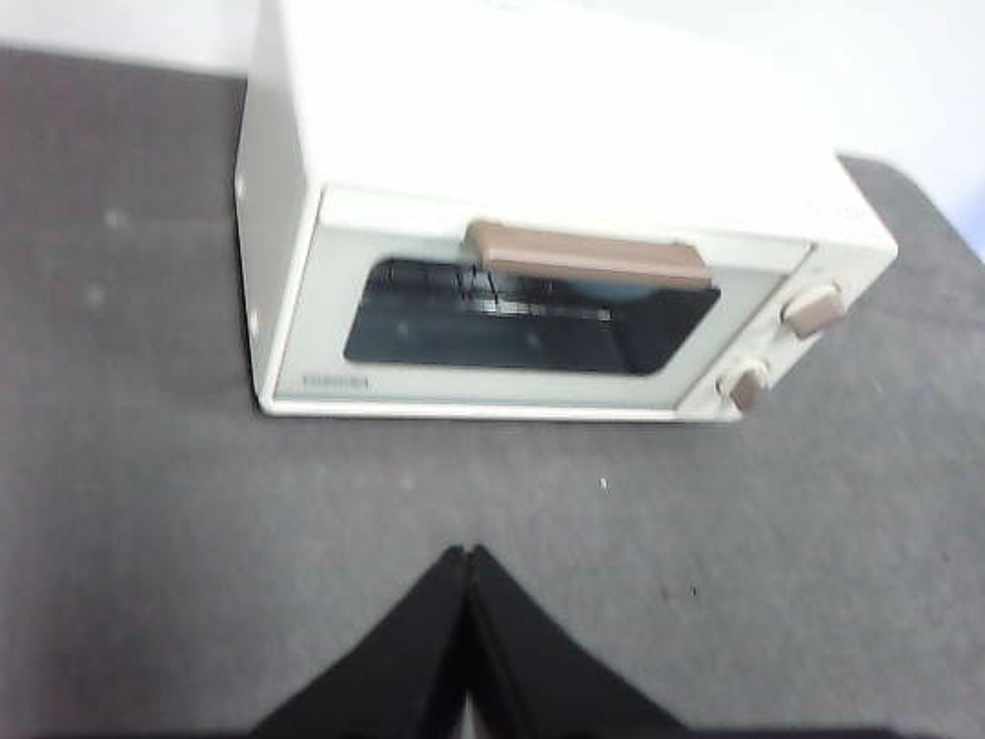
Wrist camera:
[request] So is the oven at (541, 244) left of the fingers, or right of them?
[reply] right
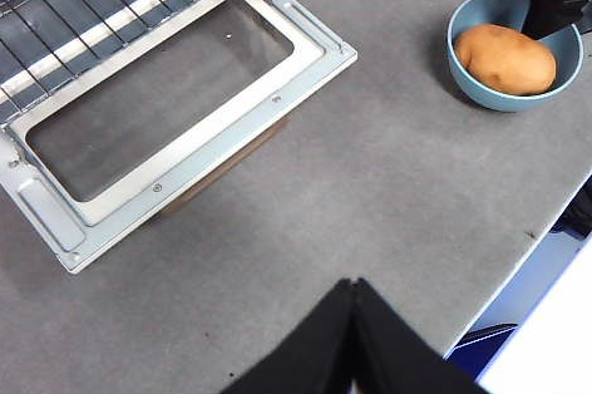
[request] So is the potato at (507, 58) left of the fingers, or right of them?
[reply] right
